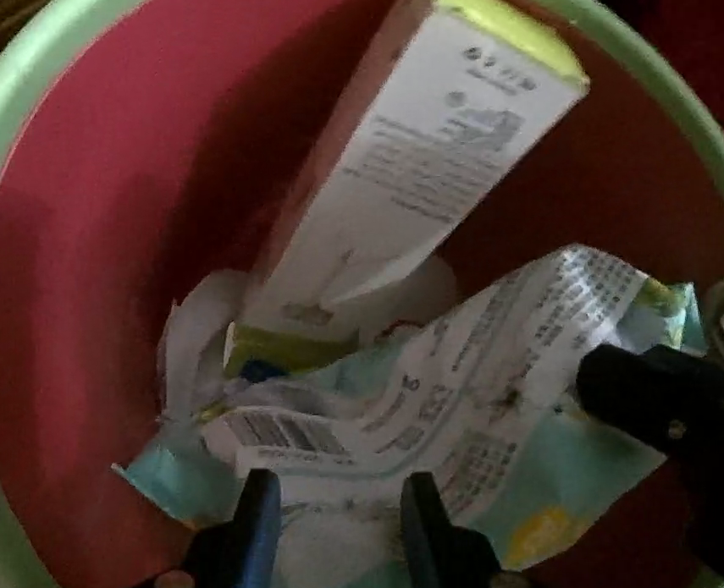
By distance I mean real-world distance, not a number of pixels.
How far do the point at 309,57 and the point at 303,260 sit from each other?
0.259ft

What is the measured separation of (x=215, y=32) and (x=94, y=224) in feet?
0.236

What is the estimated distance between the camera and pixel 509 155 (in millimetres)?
158

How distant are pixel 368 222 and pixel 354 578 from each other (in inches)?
4.70

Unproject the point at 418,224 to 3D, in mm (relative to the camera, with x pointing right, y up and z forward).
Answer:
(20, 25, 184)

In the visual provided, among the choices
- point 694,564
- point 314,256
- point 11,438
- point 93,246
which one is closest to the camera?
point 11,438

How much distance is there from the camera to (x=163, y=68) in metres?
0.135

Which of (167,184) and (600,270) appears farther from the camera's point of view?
(167,184)

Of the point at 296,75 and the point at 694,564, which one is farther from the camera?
the point at 296,75

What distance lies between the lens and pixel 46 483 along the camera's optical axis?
0.356 ft

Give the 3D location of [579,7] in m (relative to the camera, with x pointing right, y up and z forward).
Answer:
(0.073, 0.098, 0.144)

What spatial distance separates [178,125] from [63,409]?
0.100 meters

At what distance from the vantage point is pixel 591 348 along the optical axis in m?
0.125

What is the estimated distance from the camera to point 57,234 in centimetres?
12.9

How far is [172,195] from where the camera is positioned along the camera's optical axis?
19.3 cm

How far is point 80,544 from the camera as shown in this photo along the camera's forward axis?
10.9 centimetres

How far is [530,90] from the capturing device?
138 millimetres
